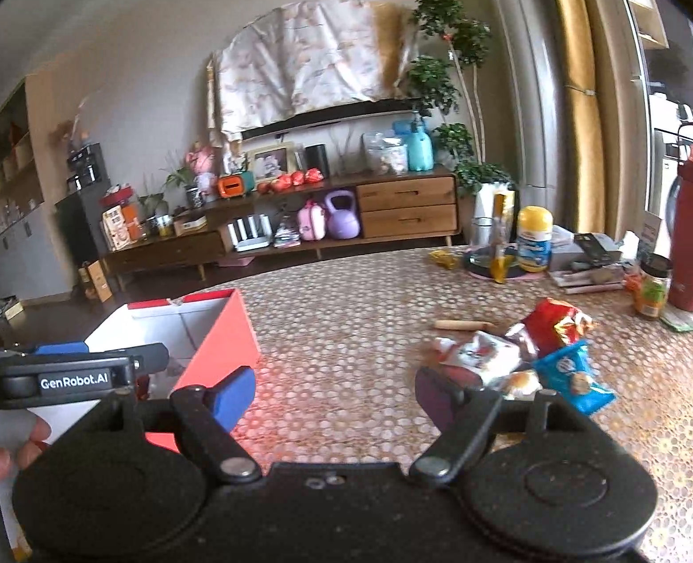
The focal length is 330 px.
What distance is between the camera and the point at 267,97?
1694mm

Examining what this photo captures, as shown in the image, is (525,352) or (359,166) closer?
(525,352)

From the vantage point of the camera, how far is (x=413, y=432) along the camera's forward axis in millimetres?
292

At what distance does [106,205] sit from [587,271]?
9.276ft

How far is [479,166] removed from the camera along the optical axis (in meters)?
1.538

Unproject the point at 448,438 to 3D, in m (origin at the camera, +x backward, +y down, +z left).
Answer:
(-0.065, 0.035, -0.023)

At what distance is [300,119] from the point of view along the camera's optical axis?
1746 millimetres

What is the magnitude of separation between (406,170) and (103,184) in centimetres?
228.7

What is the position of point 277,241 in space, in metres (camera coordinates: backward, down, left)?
(-1.860, -0.231, 0.396)

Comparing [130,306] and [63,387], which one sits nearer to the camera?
[63,387]

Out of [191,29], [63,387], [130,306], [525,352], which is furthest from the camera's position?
[191,29]

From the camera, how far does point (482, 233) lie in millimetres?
540

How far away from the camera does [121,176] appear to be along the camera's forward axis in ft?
6.854

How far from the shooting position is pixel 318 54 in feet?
4.878

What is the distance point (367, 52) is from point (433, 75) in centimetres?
40.4

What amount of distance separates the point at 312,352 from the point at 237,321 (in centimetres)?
11.3

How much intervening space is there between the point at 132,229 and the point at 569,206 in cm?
283.6

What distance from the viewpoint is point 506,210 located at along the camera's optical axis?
47.8cm

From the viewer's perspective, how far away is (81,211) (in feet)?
6.130

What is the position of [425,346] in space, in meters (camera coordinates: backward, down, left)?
(-0.408, 0.082, -0.101)

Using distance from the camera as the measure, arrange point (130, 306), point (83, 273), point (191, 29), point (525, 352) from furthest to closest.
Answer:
point (83, 273), point (191, 29), point (130, 306), point (525, 352)

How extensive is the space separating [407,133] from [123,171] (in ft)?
6.971

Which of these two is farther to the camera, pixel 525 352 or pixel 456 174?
pixel 456 174
